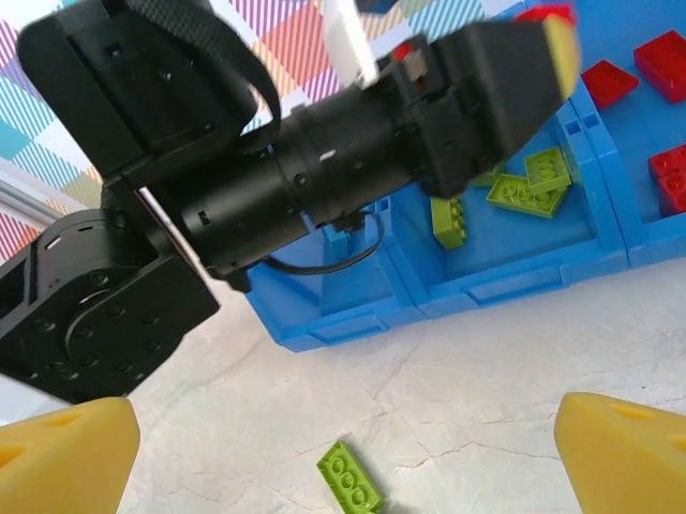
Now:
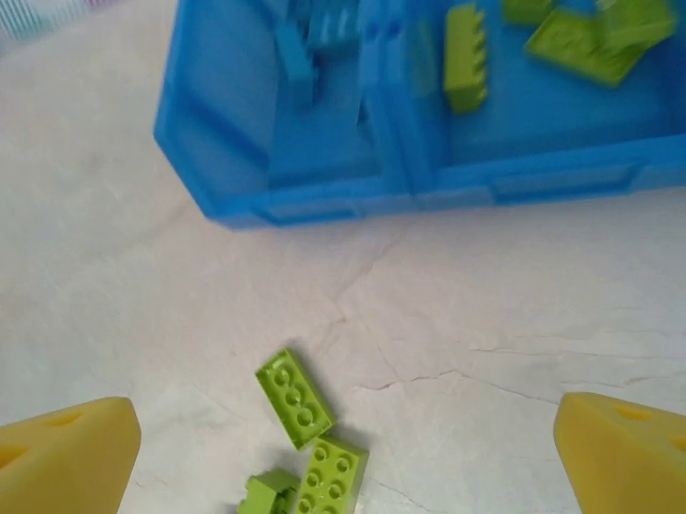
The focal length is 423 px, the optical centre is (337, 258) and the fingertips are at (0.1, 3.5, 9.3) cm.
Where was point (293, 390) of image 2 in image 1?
[347, 476]
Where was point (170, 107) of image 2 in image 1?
[254, 270]
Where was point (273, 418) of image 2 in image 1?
[333, 503]
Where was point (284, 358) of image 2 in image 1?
[339, 449]
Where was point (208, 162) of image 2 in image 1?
[277, 303]
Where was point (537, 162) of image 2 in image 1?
[494, 273]
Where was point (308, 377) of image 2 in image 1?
[359, 464]
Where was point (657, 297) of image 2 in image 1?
[613, 360]
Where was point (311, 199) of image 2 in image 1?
[347, 319]
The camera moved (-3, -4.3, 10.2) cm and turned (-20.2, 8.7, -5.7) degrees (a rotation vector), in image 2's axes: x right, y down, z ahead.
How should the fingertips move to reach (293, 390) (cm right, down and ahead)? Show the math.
Same point in image 1: (347, 476)
Lens distortion: small
With the camera's turn undone = (347, 476) rotated by (20.2, -8.7, 5.7) degrees = (272, 309)
Shift in y = 309 − 390 = -81 px
Pixels from centre = 309 − 258 = 51 px
Depth = (focal length × move down − pixels from centre × move ahead) / shift = (423 × (-4.3) − 51 × 10.2) / (-81) = (-1818.9 − 520.2) / (-81) = -2339.1 / (-81) = 28.9 cm
Right of the camera = (x − centre x) × depth / focal length = (293 − 337) × 28.9 / 423 = -3.0 cm
Down from the camera = (y − centre y) × depth / focal length = (390 − 258) × 28.9 / 423 = 9.0 cm
Offset = (right, down, depth) − fingertips = (-3.0, 9.0, 28.9) − (0.1, 3.5, 9.3) = (-3.1, 5.5, 19.6) cm
Between the fingers? no
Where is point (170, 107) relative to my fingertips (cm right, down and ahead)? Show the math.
Same point in image 1: (254, 270)
Lens distortion: small, but there's too little parallax to triangulate reliably
Depth ≈ 26.6 cm
Right of the camera = (x − centre x) × depth / focal length = (170 − 337) × 26.6 / 423 = -10.5 cm
Down from the camera = (y − centre y) × depth / focal length = (107 − 258) × 26.6 / 423 = -9.5 cm
Offset = (right, down, depth) − fingertips = (-10.5, -9.5, 26.6) − (0.1, 3.5, 9.3) = (-10.6, -13.0, 17.3) cm
Between the fingers? no
